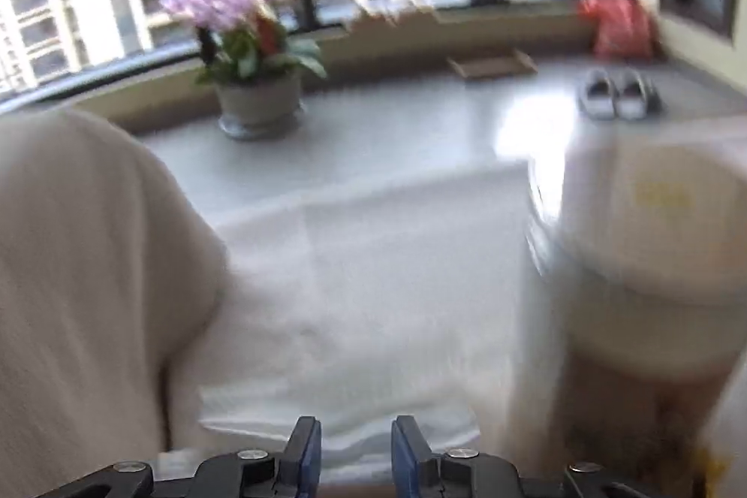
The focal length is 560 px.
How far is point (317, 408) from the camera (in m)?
0.228
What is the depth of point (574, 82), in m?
1.780
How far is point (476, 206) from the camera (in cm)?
31.9
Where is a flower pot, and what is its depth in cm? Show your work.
Location: (266, 108)
Edges: (221, 114), (300, 101)
Size in pixels = √((300 − 221)² + (114 − 101)²) = 80 px
Physical size ≈ 25.5 cm
Depth = focal length × physical size / size in pixels = 560 × 25.5 / 80 = 178.5 cm
